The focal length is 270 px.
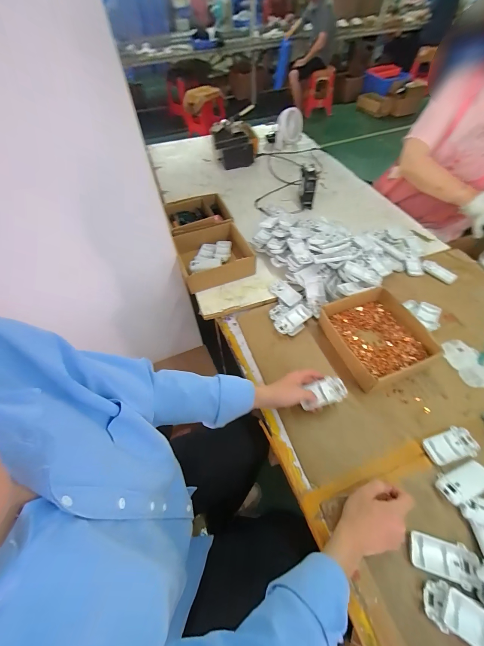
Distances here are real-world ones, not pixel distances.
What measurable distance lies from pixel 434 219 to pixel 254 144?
2.516 ft

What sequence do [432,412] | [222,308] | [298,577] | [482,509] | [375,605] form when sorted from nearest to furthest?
1. [298,577]
2. [375,605]
3. [482,509]
4. [432,412]
5. [222,308]

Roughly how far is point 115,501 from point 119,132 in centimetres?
54.7

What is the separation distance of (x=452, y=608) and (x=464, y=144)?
113.7 cm

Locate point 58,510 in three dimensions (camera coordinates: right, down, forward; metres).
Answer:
(-0.144, 0.147, 0.211)

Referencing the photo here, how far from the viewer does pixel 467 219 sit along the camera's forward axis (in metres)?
0.97

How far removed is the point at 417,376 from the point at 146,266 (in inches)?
27.64

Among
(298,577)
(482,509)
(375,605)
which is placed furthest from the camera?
(482,509)

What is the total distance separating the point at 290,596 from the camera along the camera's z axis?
0.33 m

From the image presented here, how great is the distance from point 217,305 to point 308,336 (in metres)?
0.25

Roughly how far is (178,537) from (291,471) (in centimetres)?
21.6

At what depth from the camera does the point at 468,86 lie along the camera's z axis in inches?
31.99

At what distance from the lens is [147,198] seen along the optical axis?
57.1cm

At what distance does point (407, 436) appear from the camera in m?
0.52

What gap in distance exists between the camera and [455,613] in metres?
0.37

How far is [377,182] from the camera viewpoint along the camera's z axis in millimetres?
1090

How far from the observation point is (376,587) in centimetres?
40.0

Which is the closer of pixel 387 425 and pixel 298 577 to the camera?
pixel 298 577

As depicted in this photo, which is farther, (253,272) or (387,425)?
(253,272)

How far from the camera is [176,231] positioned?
2.603 feet

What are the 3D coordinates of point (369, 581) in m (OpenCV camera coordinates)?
(0.192, 0.388, 0.404)

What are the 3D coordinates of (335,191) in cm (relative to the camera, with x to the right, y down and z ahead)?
(36.6, -51.6, 105.5)
